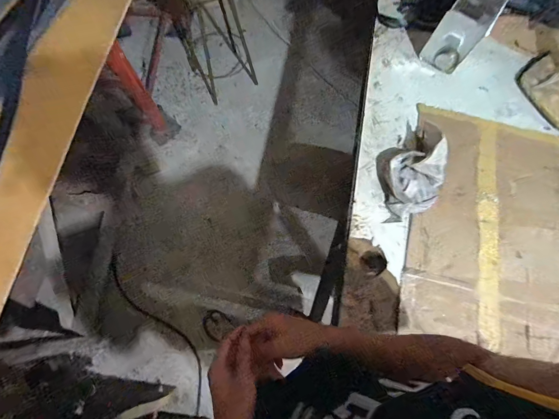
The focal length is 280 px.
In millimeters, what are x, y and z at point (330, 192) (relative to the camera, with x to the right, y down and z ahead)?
(272, -93, 1523)

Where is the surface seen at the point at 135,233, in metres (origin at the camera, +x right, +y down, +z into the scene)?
(-0.730, 0.120, 1.437)

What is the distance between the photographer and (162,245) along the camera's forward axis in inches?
56.19

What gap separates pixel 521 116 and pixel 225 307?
4.368ft

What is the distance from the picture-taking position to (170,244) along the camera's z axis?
4.704ft

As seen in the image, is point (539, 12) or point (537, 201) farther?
point (539, 12)

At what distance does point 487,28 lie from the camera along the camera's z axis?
2.232ft

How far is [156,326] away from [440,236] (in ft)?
4.087

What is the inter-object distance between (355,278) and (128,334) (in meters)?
1.145

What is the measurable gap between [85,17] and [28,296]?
1131mm

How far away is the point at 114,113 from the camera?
1322 millimetres

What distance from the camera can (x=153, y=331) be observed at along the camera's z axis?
130.9 centimetres

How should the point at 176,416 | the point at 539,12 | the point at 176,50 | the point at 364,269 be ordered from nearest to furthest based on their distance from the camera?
the point at 364,269 < the point at 539,12 < the point at 176,416 < the point at 176,50

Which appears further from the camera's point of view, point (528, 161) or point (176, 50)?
point (176, 50)

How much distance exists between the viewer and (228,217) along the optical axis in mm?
1494

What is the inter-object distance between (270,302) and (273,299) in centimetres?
1.8

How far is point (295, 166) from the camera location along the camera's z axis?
1.577m

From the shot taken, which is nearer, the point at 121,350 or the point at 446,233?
the point at 446,233

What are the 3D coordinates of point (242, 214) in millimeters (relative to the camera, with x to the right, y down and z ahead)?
(-194, 25, 1500)

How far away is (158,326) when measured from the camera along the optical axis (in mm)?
1318

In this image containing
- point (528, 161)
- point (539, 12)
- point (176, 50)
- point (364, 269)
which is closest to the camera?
point (364, 269)

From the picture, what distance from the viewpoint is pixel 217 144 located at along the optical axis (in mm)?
1600

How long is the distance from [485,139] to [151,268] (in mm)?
1416
